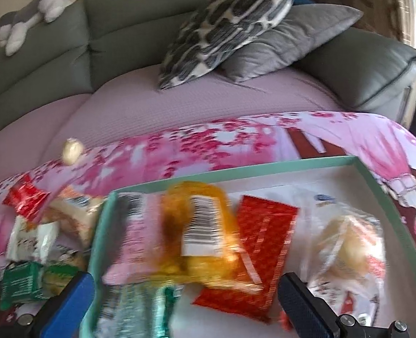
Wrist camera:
Input: The bun @ (349, 246) is less than 2 inches from camera, true? Reply YES or NO.
Output: NO
Input: Compare the depth of point (210, 299) and point (66, 111). Which is farther?
Output: point (66, 111)
Input: Does point (148, 246) fall at a range of less than 10 inches from the camera? Reply YES or NO.
Output: YES
Input: Camera-to-point (140, 47) range in inches? Write numbers in words.
Output: thirty-one inches
